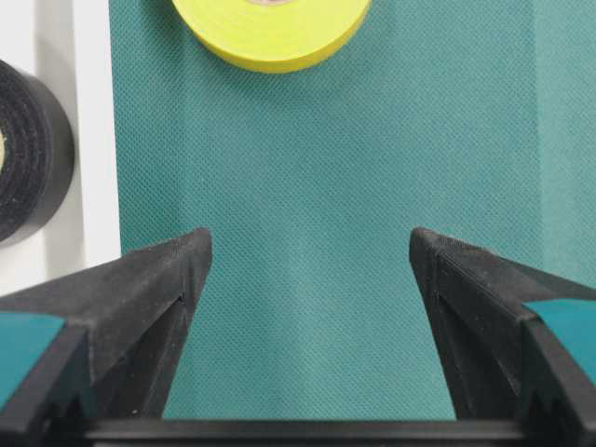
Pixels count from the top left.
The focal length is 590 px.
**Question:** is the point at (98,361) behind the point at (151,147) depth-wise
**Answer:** No.

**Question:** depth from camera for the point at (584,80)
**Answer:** 8.4 inches.

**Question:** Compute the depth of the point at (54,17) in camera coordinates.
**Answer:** 8.4 inches.

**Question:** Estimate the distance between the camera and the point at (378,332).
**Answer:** 8.5 inches.

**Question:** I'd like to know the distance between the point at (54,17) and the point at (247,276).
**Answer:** 4.6 inches.

